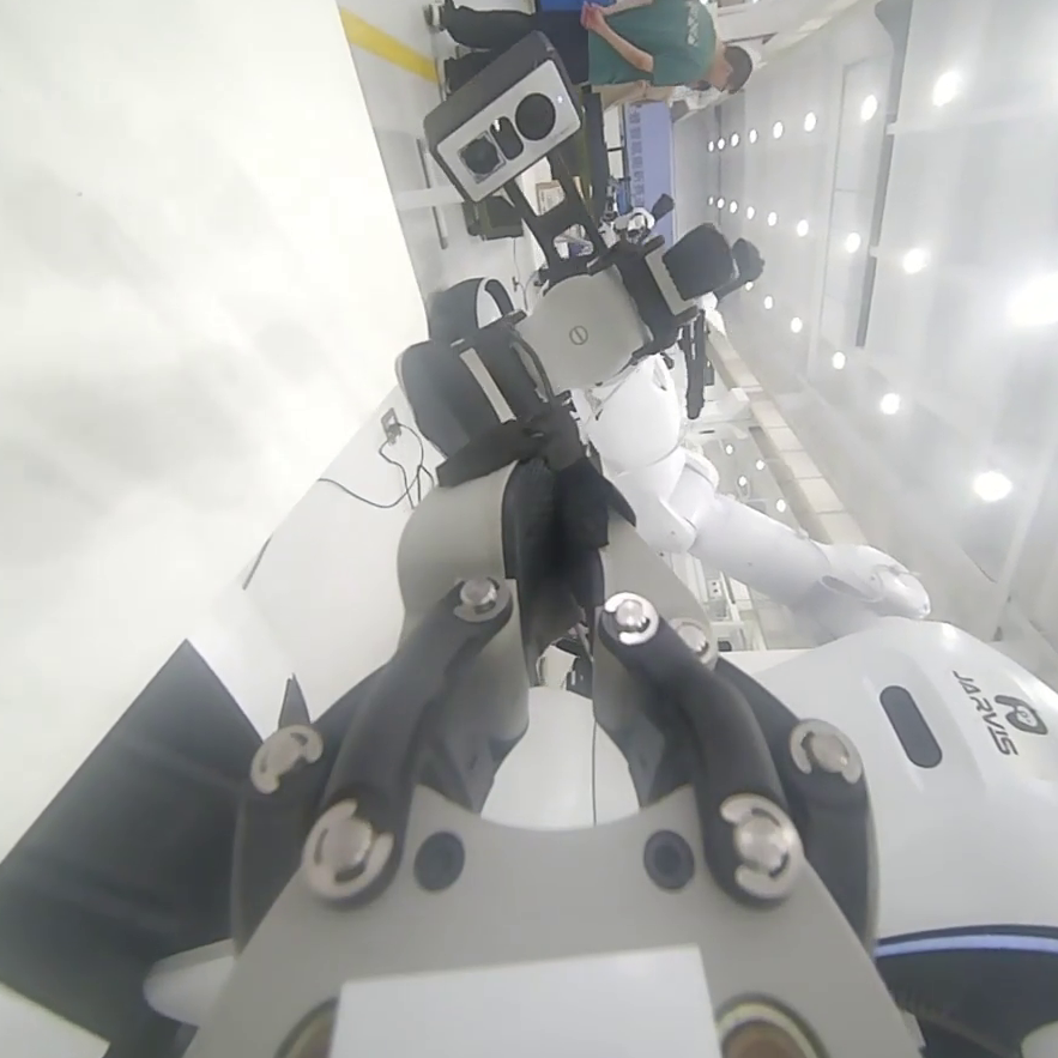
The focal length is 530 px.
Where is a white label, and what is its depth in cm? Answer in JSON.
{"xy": [611, 1035], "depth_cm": 4.5}
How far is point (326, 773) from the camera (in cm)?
7.2
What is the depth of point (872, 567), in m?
0.634
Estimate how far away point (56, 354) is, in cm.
26.7
